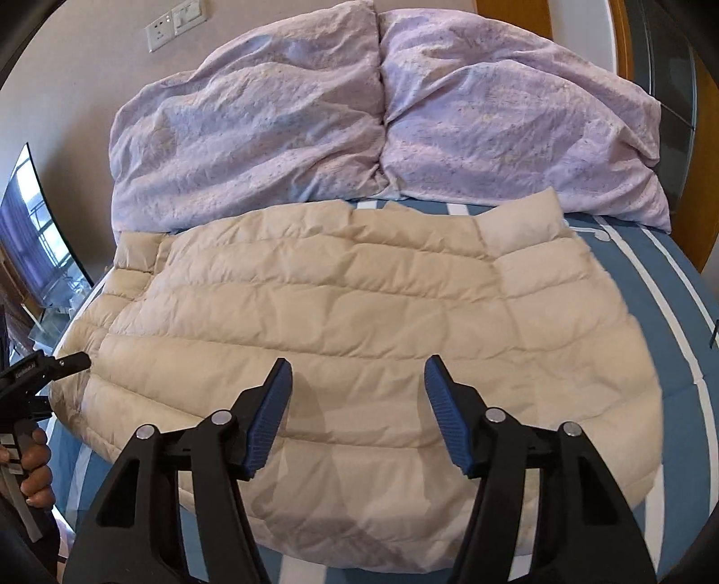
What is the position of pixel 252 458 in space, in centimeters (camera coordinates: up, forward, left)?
(-4.7, 6.3, 3.0)

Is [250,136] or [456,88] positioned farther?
[250,136]

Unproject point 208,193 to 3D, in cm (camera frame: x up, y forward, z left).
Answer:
(16.9, 40.5, 25.9)

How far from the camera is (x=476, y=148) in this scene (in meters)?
0.319

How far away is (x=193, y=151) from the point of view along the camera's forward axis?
0.377 metres

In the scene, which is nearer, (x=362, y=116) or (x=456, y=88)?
(x=456, y=88)

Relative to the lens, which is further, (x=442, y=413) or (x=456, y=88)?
(x=456, y=88)

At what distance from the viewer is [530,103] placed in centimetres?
25.1

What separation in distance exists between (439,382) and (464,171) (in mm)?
336

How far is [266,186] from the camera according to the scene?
0.380 metres

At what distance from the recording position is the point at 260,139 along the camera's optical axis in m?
0.357

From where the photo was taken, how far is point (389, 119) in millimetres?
366

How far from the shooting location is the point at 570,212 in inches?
12.93

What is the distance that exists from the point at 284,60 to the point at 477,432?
485 millimetres

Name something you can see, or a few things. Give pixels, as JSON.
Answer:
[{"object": "jacket", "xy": [360, 306]}]

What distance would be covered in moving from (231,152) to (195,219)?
13.4cm

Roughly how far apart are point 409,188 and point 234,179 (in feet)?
0.923

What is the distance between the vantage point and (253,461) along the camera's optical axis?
0.063 metres
